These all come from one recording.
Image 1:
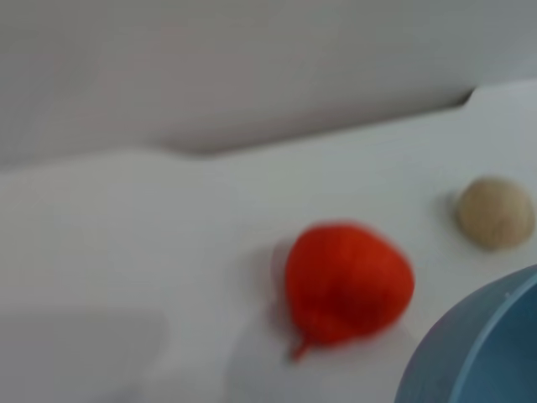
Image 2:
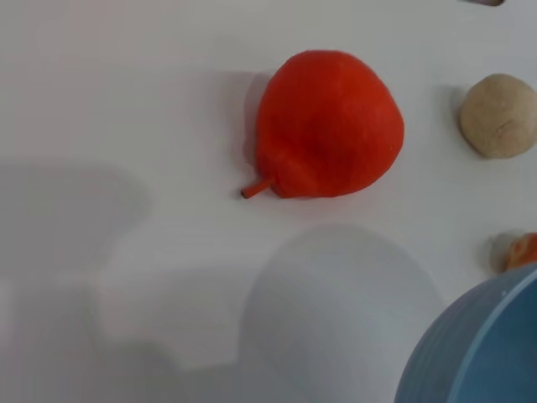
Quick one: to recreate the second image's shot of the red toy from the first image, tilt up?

no

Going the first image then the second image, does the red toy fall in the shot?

no

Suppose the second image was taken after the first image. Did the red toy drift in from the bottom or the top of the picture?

the bottom

